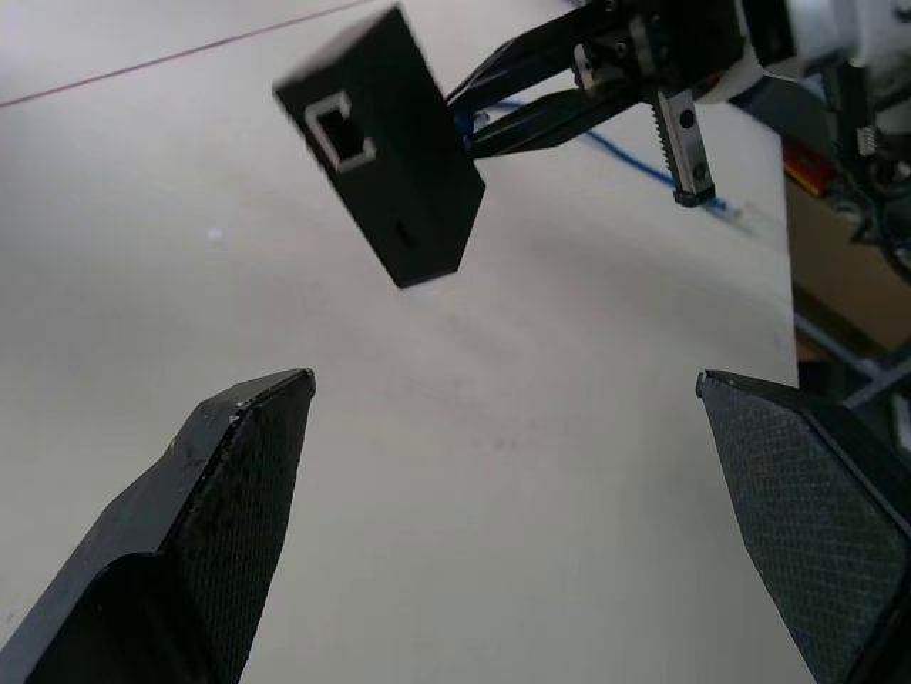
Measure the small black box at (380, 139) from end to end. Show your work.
Actual size ≈ 6.1 cm
Edge pixels: (332, 42), (448, 273)
Size in the image = √((448 - 332)² + (273 - 42)²) = 258 px
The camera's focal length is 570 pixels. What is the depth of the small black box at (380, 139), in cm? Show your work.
Depth = focal length × actual size / size in the image = 570 × 6.1 / 258 = 13.5 cm
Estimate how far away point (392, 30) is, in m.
0.134
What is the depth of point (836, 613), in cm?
6.5
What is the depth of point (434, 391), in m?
0.225
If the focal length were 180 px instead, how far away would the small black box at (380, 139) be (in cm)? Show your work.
Depth = focal length × actual size / size in the image = 180 × 6.1 / 258 = 4.3 cm
